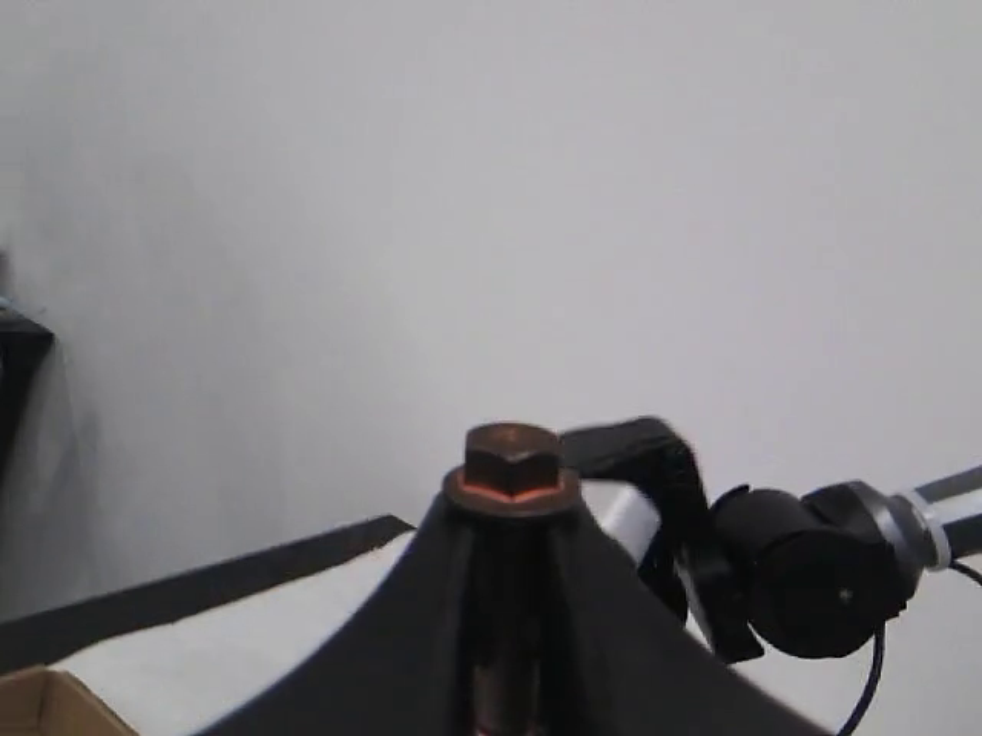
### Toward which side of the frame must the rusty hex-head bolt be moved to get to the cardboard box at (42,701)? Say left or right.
left

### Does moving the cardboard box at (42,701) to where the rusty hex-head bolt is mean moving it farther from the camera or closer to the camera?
closer

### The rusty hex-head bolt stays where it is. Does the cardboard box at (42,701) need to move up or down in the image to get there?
up

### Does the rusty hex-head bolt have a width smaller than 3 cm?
yes

